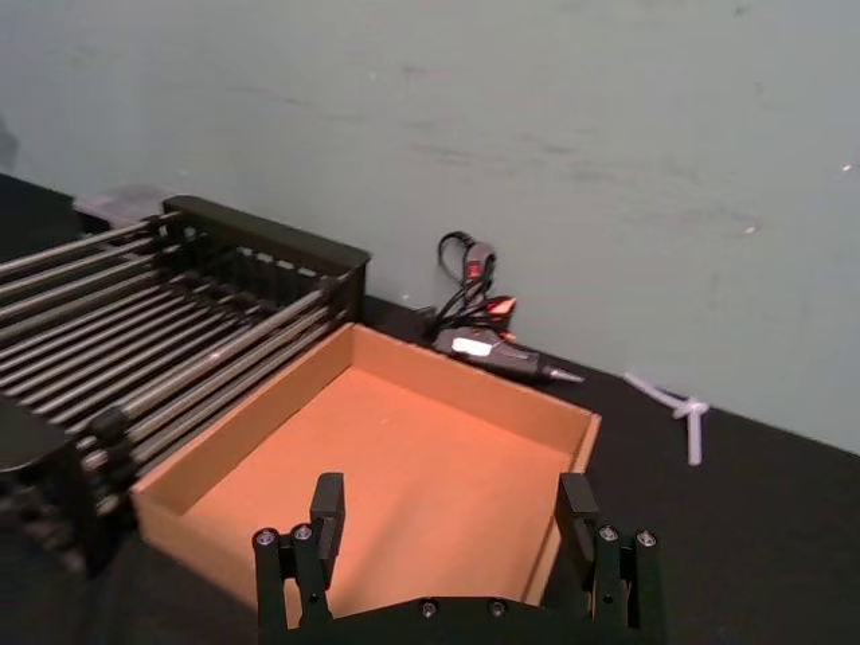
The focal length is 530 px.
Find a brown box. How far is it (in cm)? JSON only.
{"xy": [449, 453], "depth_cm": 36.9}
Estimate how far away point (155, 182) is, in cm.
62.6
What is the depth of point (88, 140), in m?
0.65
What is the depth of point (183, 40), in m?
0.52
